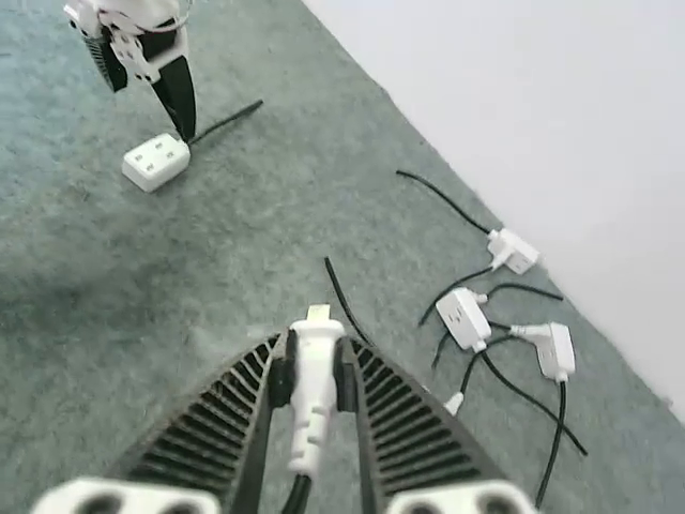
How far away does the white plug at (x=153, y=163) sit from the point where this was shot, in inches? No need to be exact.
15
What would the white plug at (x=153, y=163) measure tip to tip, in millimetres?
53
